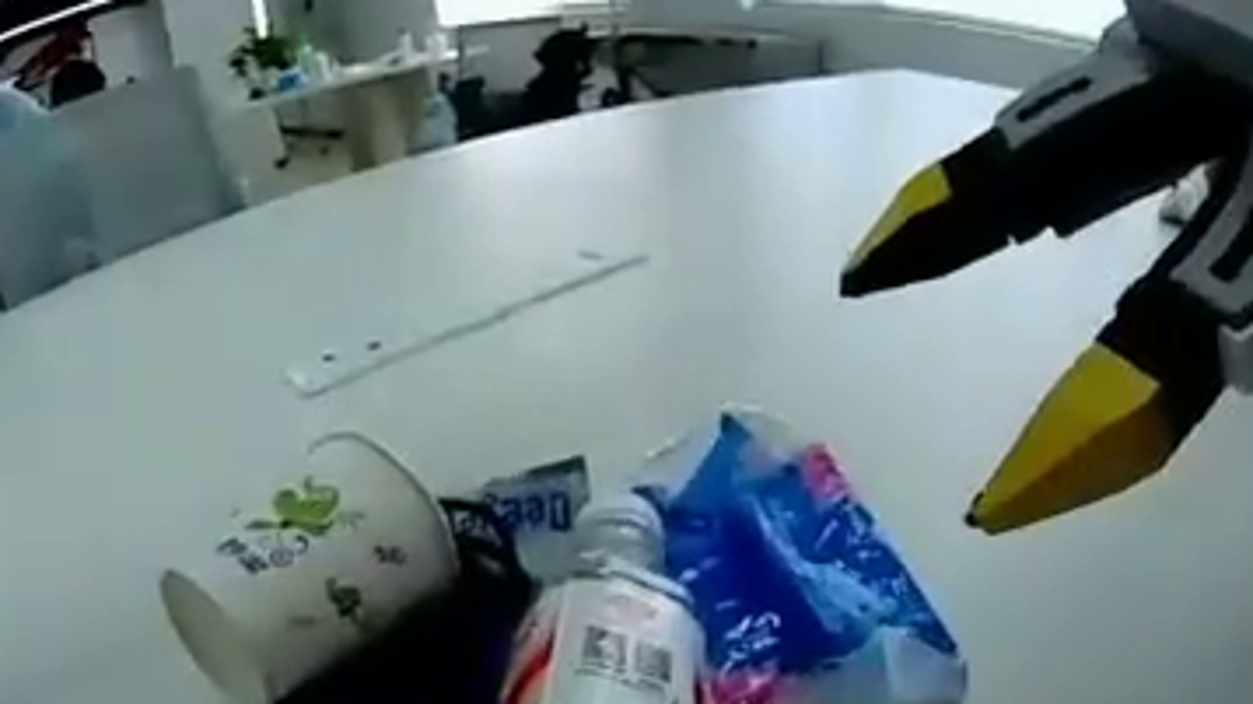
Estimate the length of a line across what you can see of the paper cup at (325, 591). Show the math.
Actual span ≈ 5.4 cm
Edges: (252, 506), (366, 639)
Span in pixels = √((366 - 252)² + (639 - 506)²) = 175 px
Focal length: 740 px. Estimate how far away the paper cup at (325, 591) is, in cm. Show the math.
Distance from the camera = focal length × actual span / span in pixels = 740 × 5.4 / 175 = 22.8 cm
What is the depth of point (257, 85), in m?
2.99
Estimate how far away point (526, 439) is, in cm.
37.9
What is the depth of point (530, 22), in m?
2.63
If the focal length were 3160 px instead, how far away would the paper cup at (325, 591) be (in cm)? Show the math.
Distance from the camera = focal length × actual span / span in pixels = 3160 × 5.4 / 175 = 97.5 cm
